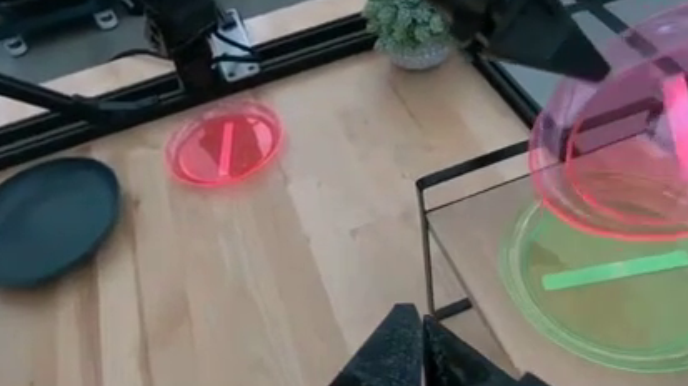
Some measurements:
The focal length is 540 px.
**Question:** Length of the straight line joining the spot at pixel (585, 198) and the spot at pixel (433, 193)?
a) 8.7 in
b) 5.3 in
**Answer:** b

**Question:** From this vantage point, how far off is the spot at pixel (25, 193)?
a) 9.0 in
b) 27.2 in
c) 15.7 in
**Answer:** b

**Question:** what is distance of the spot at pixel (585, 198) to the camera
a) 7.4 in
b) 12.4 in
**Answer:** b

